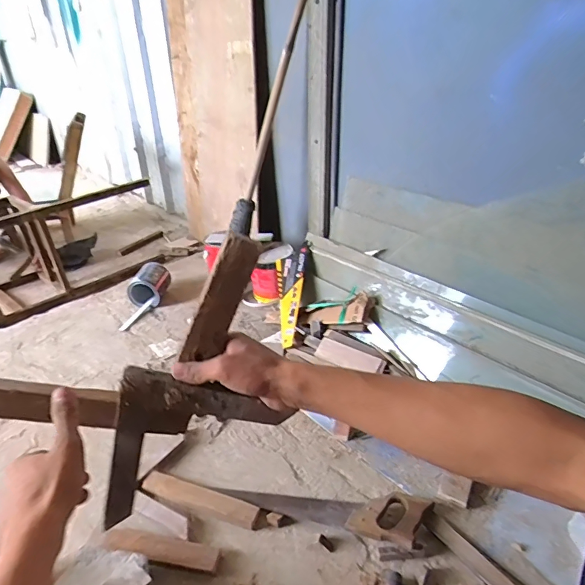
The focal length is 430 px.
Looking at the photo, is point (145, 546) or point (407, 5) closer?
point (145, 546)

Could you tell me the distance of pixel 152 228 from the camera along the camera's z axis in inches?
84.48

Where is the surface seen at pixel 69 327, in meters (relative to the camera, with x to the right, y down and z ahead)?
(-0.711, 0.113, 1.363)

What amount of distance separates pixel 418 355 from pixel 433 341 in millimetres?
53

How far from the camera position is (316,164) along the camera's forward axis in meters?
1.30

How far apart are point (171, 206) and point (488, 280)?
176.0cm

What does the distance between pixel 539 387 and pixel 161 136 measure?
195.2cm

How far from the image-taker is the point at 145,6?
1.79 metres

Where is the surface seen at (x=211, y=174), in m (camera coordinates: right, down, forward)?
(-0.321, -0.466, 1.687)

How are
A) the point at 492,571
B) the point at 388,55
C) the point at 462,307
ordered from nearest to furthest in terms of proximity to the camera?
the point at 492,571
the point at 462,307
the point at 388,55

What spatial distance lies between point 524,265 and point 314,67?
74.5 cm

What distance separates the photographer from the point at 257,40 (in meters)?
1.31

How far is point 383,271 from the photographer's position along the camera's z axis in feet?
3.87

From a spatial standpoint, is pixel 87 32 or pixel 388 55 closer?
pixel 388 55

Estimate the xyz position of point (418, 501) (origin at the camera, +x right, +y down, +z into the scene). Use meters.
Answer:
(0.233, 0.386, 0.791)

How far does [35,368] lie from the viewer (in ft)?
3.95

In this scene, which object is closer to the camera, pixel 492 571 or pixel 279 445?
pixel 492 571

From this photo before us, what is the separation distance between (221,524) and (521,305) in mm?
774

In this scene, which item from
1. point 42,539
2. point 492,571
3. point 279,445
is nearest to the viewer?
point 42,539

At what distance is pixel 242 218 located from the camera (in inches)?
53.58

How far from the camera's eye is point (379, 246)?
48.08 inches

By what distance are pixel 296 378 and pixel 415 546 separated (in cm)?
49.7

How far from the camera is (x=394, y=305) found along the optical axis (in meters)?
1.15
